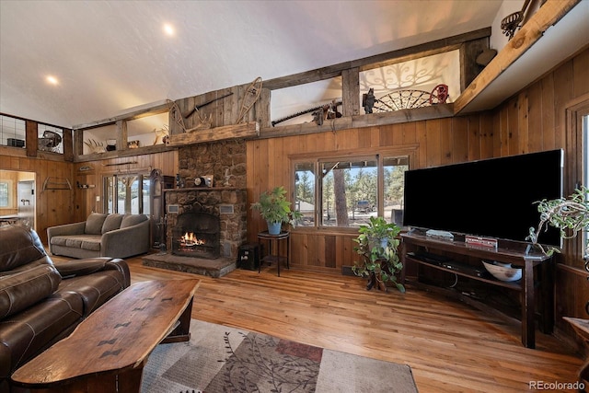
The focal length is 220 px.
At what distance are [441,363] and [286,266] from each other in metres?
2.48

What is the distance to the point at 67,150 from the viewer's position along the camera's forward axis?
6246 millimetres

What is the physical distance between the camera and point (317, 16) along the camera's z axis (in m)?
2.74

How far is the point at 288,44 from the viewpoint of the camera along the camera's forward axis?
3195mm

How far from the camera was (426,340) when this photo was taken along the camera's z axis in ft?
6.23

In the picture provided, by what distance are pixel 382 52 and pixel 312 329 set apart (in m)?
3.71

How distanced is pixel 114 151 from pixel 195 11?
4.35 metres

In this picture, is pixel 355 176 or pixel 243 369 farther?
pixel 355 176

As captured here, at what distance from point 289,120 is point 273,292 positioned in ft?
11.9

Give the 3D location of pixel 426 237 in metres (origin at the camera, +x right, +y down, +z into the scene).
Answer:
(1.61, 0.50, 2.67)

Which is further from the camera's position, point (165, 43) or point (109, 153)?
point (109, 153)

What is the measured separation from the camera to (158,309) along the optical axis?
4.89 ft

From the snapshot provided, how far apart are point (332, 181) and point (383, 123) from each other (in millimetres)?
1158

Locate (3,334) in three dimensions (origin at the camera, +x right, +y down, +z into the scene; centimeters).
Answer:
(-149, 71, 112)

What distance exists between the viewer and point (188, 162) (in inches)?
181

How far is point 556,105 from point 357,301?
2.69 meters

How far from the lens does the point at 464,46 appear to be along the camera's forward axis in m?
2.89

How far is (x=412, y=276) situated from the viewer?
3.16 m

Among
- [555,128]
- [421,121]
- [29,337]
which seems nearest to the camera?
[29,337]

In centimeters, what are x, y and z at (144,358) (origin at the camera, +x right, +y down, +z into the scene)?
(-71, 77, 104)

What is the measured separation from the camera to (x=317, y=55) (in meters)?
3.32

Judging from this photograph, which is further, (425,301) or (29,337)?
(425,301)

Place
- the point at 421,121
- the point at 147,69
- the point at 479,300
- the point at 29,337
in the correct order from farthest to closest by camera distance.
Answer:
the point at 147,69 > the point at 421,121 > the point at 479,300 > the point at 29,337
